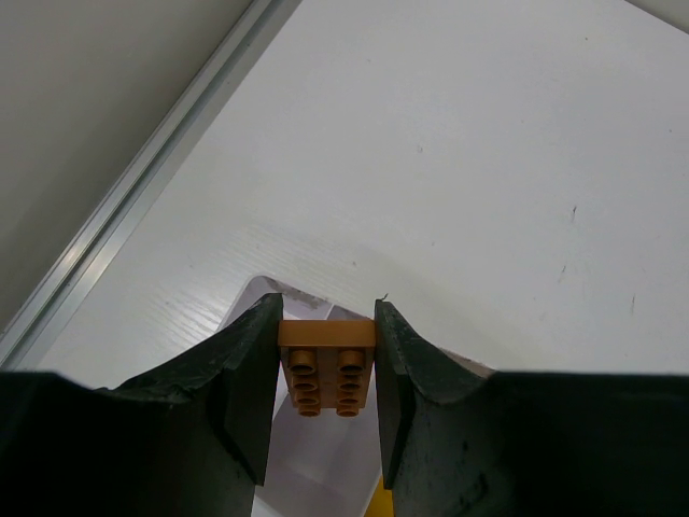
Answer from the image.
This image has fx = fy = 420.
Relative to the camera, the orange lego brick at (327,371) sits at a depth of 14.3 cm.
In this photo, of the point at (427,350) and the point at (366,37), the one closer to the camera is the point at (427,350).
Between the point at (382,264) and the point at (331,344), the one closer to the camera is the point at (331,344).
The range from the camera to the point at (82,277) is 29.7 cm.
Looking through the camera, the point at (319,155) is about 33.7 cm away.
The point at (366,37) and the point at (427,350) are 35.9 cm apart.
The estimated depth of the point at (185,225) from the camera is 30.5 cm.
